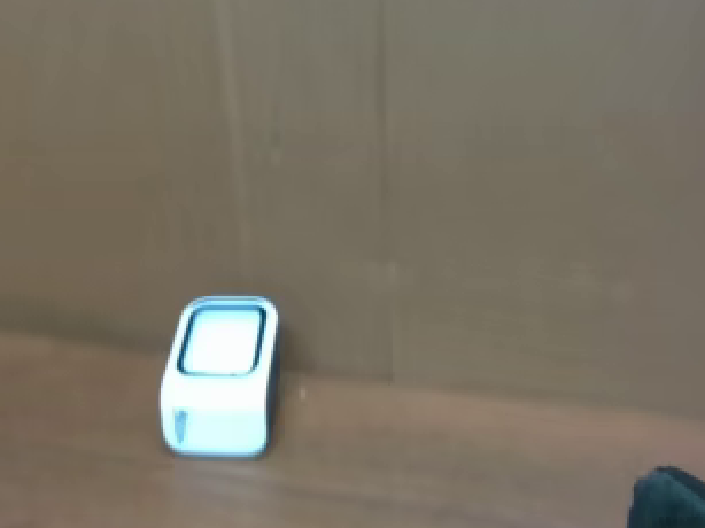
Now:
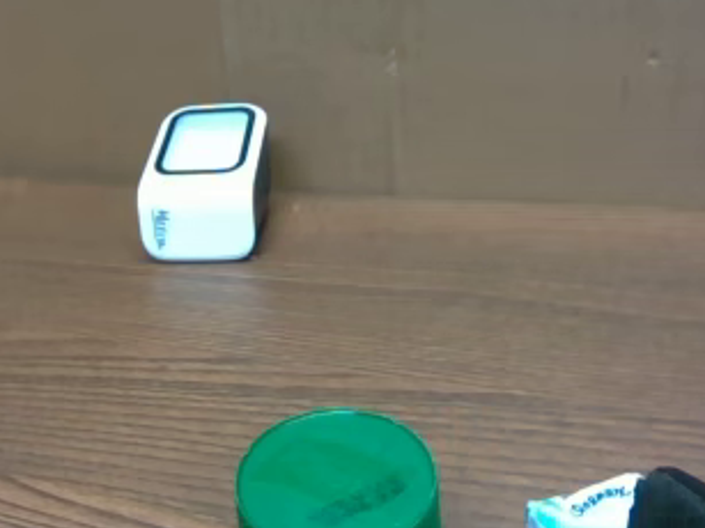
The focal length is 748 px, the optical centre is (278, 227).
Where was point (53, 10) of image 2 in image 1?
[82, 195]
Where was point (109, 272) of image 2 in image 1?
[132, 464]
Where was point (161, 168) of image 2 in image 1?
[182, 368]
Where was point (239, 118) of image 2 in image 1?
[253, 316]
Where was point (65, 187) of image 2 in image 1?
[86, 351]
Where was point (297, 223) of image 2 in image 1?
[304, 413]
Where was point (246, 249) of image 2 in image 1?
[259, 448]
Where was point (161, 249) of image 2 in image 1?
[181, 443]
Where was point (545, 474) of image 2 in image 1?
out of view
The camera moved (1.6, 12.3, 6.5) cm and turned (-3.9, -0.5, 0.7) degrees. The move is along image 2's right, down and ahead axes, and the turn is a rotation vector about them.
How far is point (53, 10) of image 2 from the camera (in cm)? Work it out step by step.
In image 1: (82, 195)
Lens distortion: small
With the camera's turn undone = (82, 195) rotated by (3.9, 0.5, -0.7) degrees = (87, 146)
Disparity in y = 146 − 10 = 136 px
Pixels from centre = 146 − 227 = -81 px
Depth = (focal length × move down − pixels from centre × move ahead) ÷ disparity = (748 × 12.3 − (-81) × 6.5) ÷ 136 = (9200.4 − (-526.5)) ÷ 136 = 9726.9 ÷ 136 = 71.5 cm
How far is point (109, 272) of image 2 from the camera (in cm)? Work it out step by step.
In image 1: (132, 464)
Lens distortion: small
With the camera's turn undone = (132, 464) rotated by (3.9, 0.5, -0.7) degrees = (144, 410)
Disparity in y = 410 − 272 = 138 px
Pixels from centre = 410 − 227 = 183 px
Depth = (focal length × move down − pixels from centre × move ahead) ÷ disparity = (748 × 12.3 − 183 × 6.5) ÷ 138 = (9200.4 − 1189.5) ÷ 138 = 8010.9 ÷ 138 = 58.0 cm
